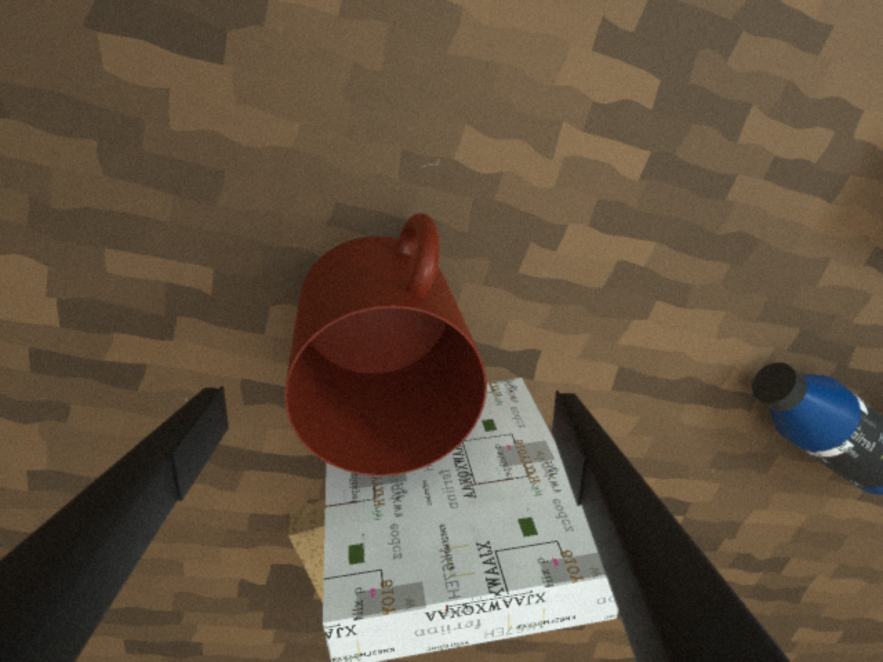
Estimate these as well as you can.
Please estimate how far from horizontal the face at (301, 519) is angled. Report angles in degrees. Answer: 90 degrees
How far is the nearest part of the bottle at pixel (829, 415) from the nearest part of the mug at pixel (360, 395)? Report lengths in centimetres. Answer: 21.6 centimeters
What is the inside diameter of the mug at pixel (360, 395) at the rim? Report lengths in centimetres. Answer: 9.0 centimeters
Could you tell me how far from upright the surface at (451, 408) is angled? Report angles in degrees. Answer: 1 degree
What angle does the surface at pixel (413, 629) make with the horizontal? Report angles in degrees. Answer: 0 degrees
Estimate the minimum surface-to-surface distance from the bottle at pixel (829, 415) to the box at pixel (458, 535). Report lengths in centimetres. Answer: 15.6 centimeters
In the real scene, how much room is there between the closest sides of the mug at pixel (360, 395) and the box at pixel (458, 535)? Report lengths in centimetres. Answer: 1.6 centimeters
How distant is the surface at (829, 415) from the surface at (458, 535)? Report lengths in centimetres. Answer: 27.3 centimeters
